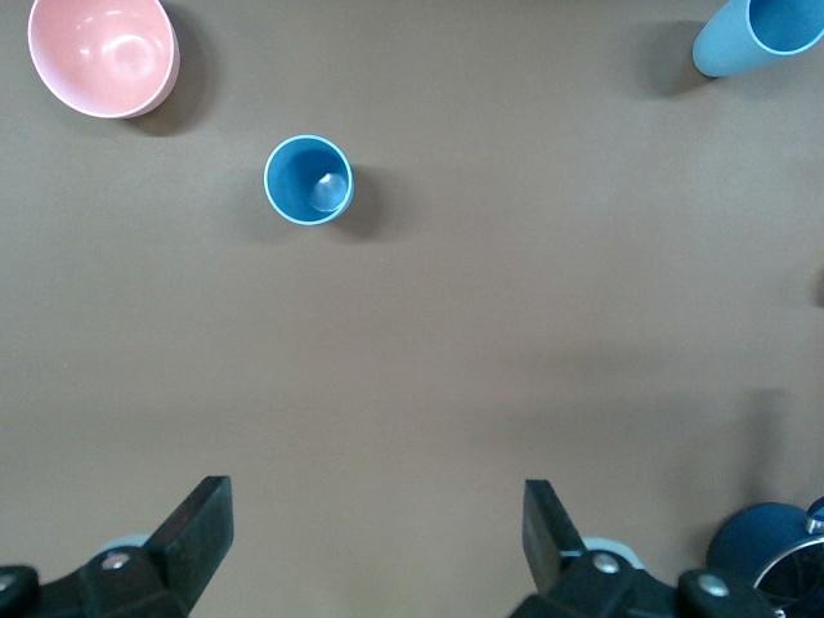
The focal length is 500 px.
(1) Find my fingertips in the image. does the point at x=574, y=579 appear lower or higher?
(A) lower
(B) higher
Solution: A
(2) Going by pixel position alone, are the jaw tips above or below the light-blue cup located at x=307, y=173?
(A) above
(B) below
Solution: B
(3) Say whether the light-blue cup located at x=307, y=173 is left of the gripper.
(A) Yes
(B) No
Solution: A
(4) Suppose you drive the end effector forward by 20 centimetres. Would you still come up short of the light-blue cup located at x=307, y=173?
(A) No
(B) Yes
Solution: B
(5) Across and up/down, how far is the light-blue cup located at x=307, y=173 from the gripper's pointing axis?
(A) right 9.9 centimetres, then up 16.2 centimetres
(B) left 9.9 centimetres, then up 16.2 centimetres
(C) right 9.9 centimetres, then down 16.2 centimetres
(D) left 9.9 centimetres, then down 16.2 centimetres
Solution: B
